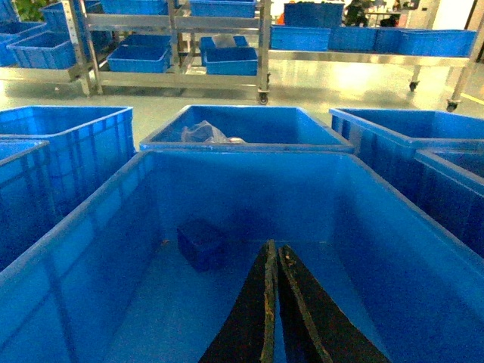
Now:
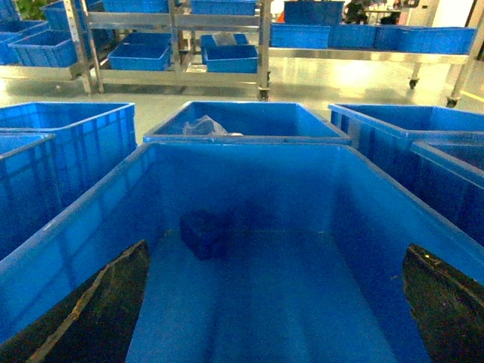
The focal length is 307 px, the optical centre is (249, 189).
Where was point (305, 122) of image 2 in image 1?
[306, 128]
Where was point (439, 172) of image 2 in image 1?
[444, 183]
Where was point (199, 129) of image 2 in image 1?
[198, 134]
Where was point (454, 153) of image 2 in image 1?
[460, 162]
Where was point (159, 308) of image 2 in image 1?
[155, 325]
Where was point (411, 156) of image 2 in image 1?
[415, 165]
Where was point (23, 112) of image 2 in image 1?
[18, 116]
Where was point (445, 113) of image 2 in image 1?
[447, 118]
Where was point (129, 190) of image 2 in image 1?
[124, 202]
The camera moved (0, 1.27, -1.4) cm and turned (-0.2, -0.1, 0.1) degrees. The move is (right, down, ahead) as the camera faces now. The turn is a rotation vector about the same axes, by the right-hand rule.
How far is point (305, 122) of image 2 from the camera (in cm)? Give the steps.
Match in image 1: (306, 128)
Lens distortion: small
With the camera's turn undone = (306, 128) rotated by (0.2, 0.1, -0.1) degrees = (306, 127)
Parallax in y = 127 - 122 = 5 px, too small to triangulate
Depth by eye ~ 79.4 cm
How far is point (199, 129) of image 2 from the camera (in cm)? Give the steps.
Match in image 1: (198, 134)
Lens distortion: small
With the camera's turn undone = (198, 134) rotated by (0.2, 0.1, -0.1) degrees = (198, 133)
Parallax in y = 133 - 129 = 4 px, too small to triangulate
Depth by eye ~ 71.7 cm
